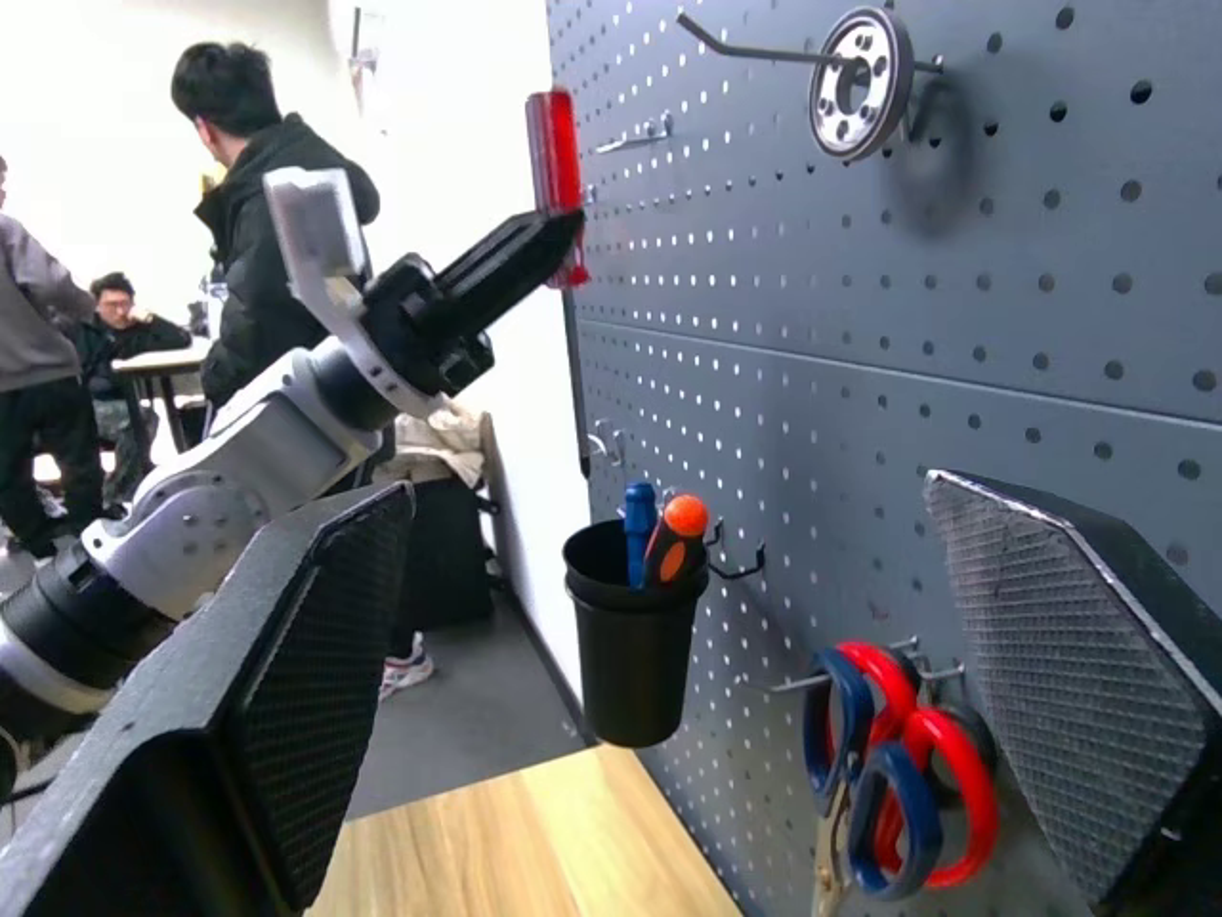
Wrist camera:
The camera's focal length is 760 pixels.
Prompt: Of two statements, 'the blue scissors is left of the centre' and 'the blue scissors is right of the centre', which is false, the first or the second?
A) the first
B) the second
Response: A

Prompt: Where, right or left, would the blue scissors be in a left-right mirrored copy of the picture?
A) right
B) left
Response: B

